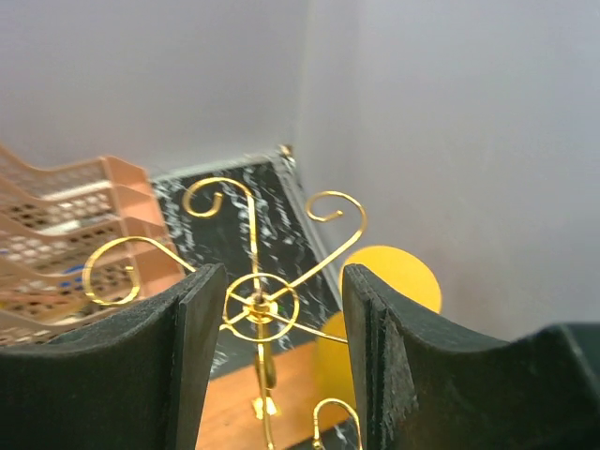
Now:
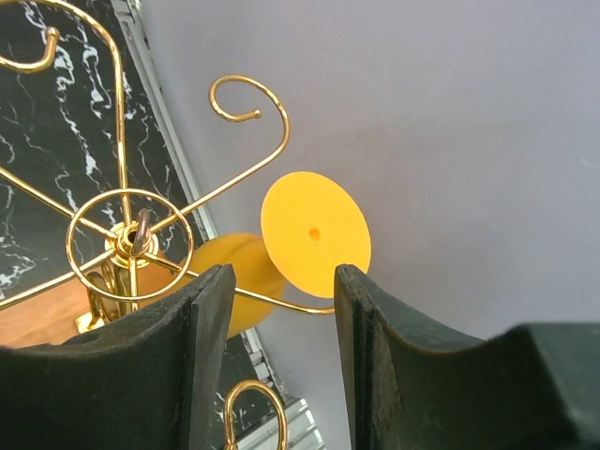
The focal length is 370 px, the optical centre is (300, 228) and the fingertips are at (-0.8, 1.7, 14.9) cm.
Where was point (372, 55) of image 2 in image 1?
[437, 151]
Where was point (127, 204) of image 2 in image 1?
[257, 283]
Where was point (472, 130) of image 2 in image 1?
[525, 187]
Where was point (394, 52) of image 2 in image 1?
[450, 144]
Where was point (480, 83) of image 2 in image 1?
[517, 149]
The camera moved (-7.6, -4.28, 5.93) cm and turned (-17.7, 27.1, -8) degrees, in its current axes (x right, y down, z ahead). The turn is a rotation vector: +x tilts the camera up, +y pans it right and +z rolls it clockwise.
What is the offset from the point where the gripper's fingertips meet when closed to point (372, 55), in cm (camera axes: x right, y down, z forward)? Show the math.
Match in image 1: (437, 151)
Lens distortion: small
With the camera's turn undone = (437, 151) rotated by (17.7, -27.1, 8) degrees = (278, 37)
Disparity in x = 278 - 372 = -94 px
Pixels from centre = 278 - 300 = -22 px
Depth = (focal length * move right - pixels from centre * move ahead) / disparity = (370 * (-7.6) - (-22) * 5.93) / (-94) = (-2812 - (-130.46)) / (-94) = -2681.54 / (-94) = 28.5 cm
Right of the camera = (x - centre x) * depth / focal length = (372 - 300) * 28.5 / 370 = 5.5 cm
Down from the camera = (y - centre y) * depth / focal length = (55 - 228) * 28.5 / 370 = -13.3 cm
From the fingertips = (right, down, depth) - fingertips = (5.5, -13.3, 28.5) - (-0.8, 1.7, 14.9) = (6.3, -15.0, 13.6) cm
Between the fingers? no
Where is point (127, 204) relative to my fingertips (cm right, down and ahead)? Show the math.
Match in image 1: (257, 283)
Lens distortion: small
With the camera's turn undone = (257, 283) rotated by (17.7, -27.1, 8) degrees = (51, 143)
Disparity in x = 51 - 127 = -76 px
Pixels from centre = 51 - 300 = -249 px
Depth = (focal length * move right - pixels from centre * move ahead) / disparity = (370 * (-7.6) - (-249) * 5.93) / (-76) = (-2812 - (-1476.57)) / (-76) = -1335.43 / (-76) = 17.6 cm
Right of the camera = (x - centre x) * depth / focal length = (127 - 300) * 17.6 / 370 = -8.2 cm
Down from the camera = (y - centre y) * depth / focal length = (204 - 228) * 17.6 / 370 = -1.1 cm
From the fingertips = (right, down, depth) - fingertips = (-8.2, -1.1, 17.6) - (-0.8, 1.7, 14.9) = (-7.4, -2.8, 2.7) cm
Between the fingers? no
